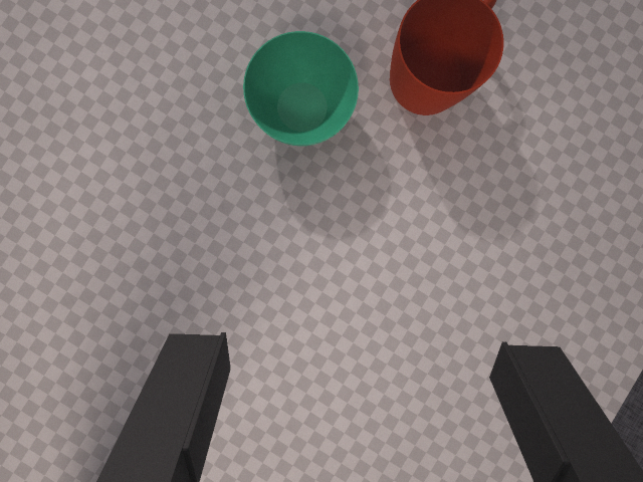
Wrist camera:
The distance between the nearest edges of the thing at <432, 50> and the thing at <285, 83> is 0.038 meters.
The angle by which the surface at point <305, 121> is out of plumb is 90 deg.
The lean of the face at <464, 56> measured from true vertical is 9 deg.
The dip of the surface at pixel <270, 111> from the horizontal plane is 50 deg.
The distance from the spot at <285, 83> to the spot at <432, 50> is 0.167 meters.
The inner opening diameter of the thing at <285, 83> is 0.109 meters.
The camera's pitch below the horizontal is 88 deg.
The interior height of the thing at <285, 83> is 0.051 meters.
